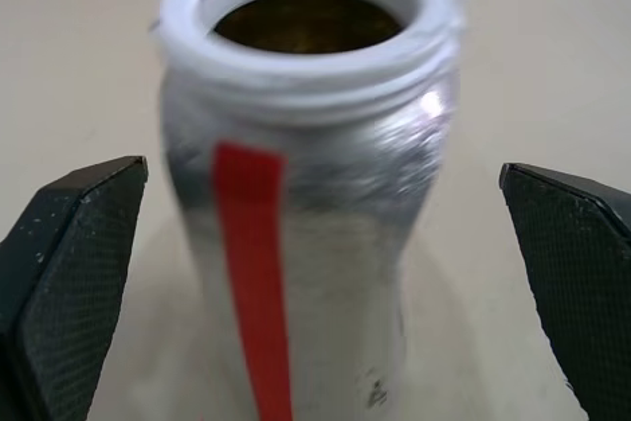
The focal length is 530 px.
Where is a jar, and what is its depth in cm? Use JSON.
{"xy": [305, 156], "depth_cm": 7.3}
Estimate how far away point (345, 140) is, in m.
0.07
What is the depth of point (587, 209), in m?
0.07
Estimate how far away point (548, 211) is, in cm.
8.5
